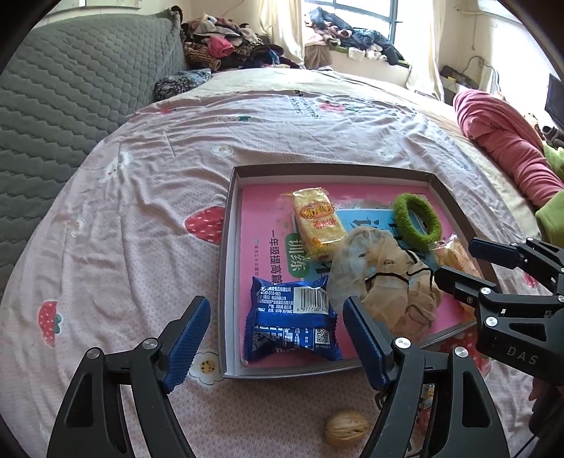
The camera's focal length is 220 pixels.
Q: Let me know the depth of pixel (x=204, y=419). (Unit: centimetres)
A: 11.7 centimetres.
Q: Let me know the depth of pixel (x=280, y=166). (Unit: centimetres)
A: 25.9 centimetres.
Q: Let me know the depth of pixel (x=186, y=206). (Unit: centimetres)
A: 25.0 centimetres.
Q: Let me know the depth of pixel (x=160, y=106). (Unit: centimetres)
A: 49.7 centimetres.
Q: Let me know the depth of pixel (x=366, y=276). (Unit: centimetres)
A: 15.0 centimetres.
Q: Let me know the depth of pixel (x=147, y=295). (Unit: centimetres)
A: 17.9 centimetres.
